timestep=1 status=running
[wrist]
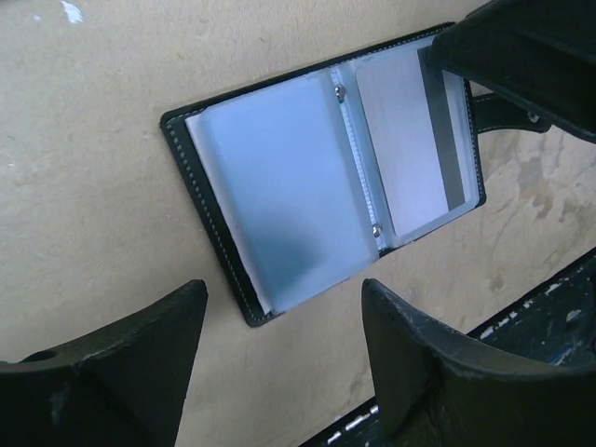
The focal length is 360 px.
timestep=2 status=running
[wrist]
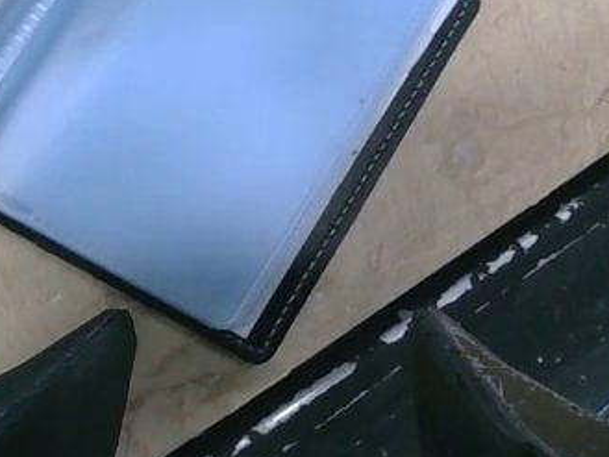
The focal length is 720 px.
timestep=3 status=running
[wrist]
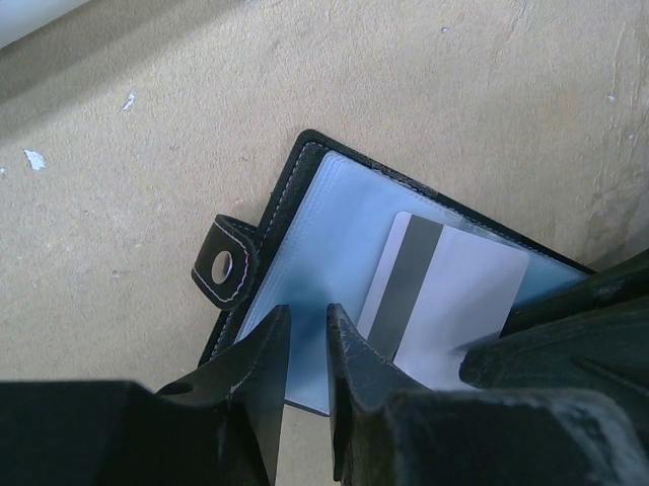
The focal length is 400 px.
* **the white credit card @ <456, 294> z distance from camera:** 15.6 centimetres.
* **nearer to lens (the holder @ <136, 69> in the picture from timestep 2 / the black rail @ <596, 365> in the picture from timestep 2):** The holder.
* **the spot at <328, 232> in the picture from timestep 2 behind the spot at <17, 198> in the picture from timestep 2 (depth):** 3.4 centimetres.
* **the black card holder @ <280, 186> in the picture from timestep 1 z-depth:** 16.0 centimetres.
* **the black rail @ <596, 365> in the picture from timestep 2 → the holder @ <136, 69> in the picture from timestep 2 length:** 15.8 centimetres.
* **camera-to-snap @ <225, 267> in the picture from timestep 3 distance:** 14.0 centimetres.
